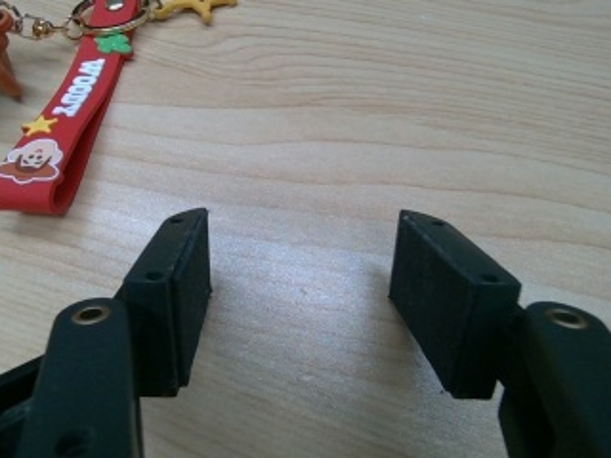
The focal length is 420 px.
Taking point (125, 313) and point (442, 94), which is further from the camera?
point (442, 94)

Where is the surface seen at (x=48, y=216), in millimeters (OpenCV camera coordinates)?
(-74, -4, 113)

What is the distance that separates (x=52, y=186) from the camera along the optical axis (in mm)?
103

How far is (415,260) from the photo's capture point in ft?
0.285

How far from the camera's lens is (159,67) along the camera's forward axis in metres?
0.147

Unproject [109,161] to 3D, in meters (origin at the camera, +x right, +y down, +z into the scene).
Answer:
(-0.061, -0.021, 0.124)

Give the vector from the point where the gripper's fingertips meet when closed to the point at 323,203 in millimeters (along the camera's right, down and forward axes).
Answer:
(6, -14, 11)

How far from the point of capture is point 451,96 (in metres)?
0.150

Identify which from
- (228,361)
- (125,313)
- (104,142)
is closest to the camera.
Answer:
(125,313)

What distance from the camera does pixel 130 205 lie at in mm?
117

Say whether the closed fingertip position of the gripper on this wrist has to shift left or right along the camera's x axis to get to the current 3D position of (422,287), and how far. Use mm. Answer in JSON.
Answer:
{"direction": "right", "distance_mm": 24}

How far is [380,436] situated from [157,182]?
0.090 metres

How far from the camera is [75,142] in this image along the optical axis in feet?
0.375

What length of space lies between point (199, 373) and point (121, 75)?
10.9cm

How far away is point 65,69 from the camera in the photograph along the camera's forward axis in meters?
0.143

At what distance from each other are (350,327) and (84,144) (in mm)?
97

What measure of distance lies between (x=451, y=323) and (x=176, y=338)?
0.156 ft

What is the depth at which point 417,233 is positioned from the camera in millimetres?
87

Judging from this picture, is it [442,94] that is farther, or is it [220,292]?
[442,94]

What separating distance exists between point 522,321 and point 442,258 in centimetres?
1.6

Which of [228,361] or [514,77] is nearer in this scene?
[228,361]

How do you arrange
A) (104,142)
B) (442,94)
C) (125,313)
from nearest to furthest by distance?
(125,313), (104,142), (442,94)

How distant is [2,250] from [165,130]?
5.9 cm

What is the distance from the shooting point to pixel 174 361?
0.069 meters

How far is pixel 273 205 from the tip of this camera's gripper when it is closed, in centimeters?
1.8

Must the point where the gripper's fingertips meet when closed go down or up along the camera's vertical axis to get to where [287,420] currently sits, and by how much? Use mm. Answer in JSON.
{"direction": "down", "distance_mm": 37}

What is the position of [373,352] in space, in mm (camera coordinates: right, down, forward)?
(16, 30, 103)
